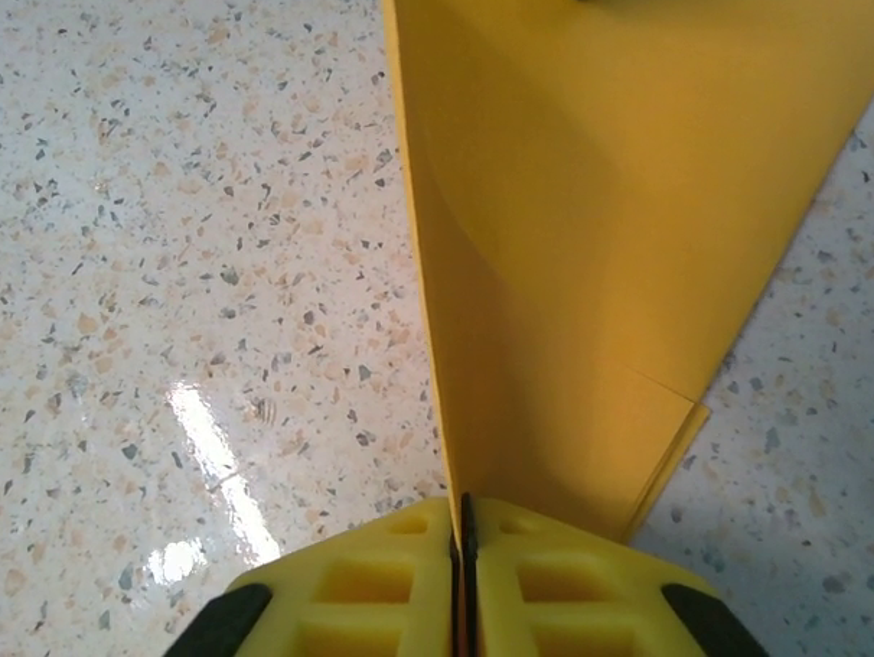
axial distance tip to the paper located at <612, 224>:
1.5 inches.
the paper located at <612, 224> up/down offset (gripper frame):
Up by 1.6 inches.
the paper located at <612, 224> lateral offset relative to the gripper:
Right by 1.1 inches.
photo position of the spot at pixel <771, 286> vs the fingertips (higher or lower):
Higher.
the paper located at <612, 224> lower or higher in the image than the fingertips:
Higher.
